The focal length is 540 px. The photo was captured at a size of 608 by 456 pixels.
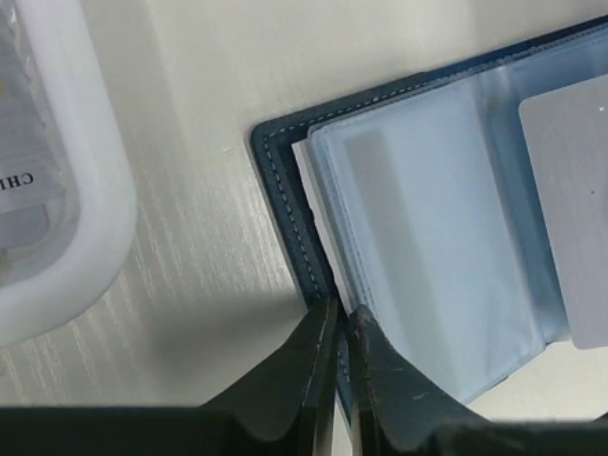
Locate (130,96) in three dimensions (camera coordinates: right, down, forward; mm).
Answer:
(-41, -32, 133)

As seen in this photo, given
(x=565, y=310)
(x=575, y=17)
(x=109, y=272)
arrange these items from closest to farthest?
(x=109, y=272)
(x=565, y=310)
(x=575, y=17)

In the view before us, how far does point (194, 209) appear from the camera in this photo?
0.140 meters

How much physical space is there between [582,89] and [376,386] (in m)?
0.111

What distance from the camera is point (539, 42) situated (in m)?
0.181

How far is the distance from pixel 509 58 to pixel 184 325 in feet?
0.426

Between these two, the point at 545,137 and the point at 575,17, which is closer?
the point at 545,137

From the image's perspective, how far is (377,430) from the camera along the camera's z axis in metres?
0.066

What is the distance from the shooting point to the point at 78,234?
9.2cm

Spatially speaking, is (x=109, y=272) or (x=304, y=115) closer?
(x=109, y=272)

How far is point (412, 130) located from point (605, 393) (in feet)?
0.460

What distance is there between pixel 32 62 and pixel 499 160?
0.127m

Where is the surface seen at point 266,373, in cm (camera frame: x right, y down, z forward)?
(-0.7, 2.5, 9.4)

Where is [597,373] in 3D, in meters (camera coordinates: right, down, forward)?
(0.116, 0.058, 0.204)

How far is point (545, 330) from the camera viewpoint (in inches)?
6.73

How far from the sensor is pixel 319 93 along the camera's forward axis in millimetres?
153

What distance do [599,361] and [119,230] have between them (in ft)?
0.630

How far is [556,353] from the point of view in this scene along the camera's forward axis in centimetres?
19.4

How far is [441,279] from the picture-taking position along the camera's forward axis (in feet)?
0.515

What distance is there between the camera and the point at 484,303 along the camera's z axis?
0.163 meters

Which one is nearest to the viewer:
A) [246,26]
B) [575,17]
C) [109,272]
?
[109,272]

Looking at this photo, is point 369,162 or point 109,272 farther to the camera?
point 369,162

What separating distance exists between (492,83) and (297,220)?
0.248 ft
